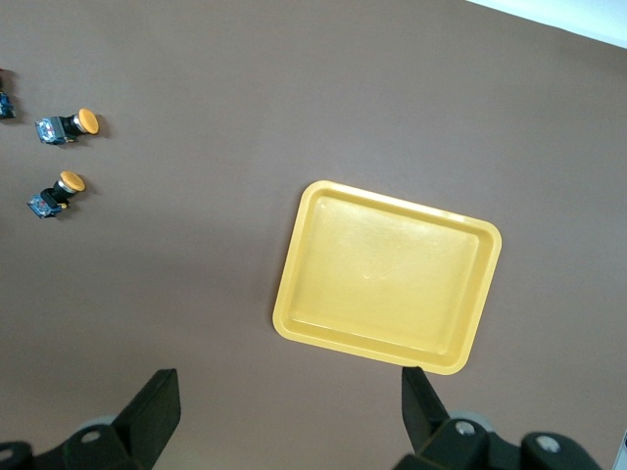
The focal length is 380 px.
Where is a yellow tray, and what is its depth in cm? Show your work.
Position in the image: (386, 279)
Endpoints: (287, 254), (483, 304)
Size in the image = √((483 − 287)² + (304 − 254)²) = 202 px
Actual size ≈ 33.5 cm
Distance = focal length × actual size / size in the image = 380 × 33.5 / 202 = 63.0 cm
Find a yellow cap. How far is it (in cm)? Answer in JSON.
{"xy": [71, 178], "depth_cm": 58.1}
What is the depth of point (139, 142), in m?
0.61
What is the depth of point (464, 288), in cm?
64.4
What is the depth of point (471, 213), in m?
0.63
